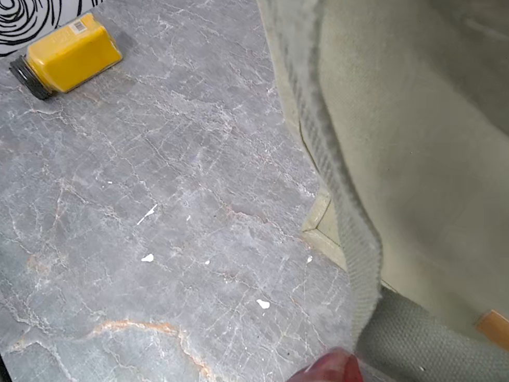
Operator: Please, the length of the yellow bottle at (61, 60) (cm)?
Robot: 10.5 centimeters
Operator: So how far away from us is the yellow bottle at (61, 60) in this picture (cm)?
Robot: 39.3 centimeters
